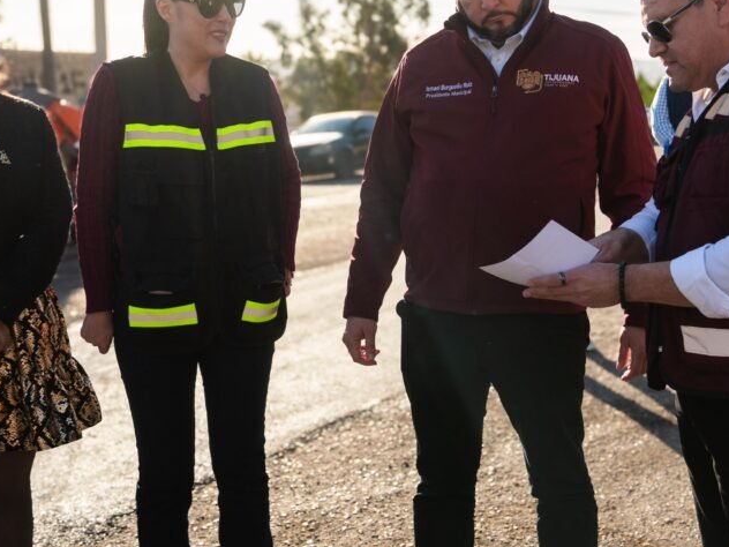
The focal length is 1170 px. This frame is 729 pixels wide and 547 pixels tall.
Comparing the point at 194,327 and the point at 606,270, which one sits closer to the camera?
the point at 606,270

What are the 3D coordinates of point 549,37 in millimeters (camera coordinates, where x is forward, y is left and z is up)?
(2896, -458, 583)

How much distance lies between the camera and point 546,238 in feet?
7.87

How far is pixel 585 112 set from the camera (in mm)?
2884

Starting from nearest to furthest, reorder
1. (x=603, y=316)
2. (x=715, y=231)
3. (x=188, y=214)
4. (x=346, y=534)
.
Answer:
(x=715, y=231) < (x=188, y=214) < (x=346, y=534) < (x=603, y=316)

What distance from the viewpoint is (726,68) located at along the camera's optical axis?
221cm

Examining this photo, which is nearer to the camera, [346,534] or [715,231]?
[715,231]

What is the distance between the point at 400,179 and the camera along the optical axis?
3171mm

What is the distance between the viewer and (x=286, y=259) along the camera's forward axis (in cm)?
319

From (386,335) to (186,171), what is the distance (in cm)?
469

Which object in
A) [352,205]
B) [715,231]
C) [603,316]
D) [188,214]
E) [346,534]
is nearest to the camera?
[715,231]

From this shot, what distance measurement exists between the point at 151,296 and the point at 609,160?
3.97 feet

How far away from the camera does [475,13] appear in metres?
2.88

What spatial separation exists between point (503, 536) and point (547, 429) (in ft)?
4.03

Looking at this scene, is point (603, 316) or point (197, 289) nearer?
point (197, 289)

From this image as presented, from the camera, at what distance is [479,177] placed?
2.90 metres

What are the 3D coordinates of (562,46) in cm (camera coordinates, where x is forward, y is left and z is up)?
(289, -49, 56)

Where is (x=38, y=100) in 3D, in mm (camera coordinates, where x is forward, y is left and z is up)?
(11750, 3235, 1712)

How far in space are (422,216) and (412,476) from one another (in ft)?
6.45

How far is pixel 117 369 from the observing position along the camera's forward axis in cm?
679

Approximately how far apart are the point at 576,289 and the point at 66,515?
267 centimetres

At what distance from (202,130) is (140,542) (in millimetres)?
1091

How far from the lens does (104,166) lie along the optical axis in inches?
116
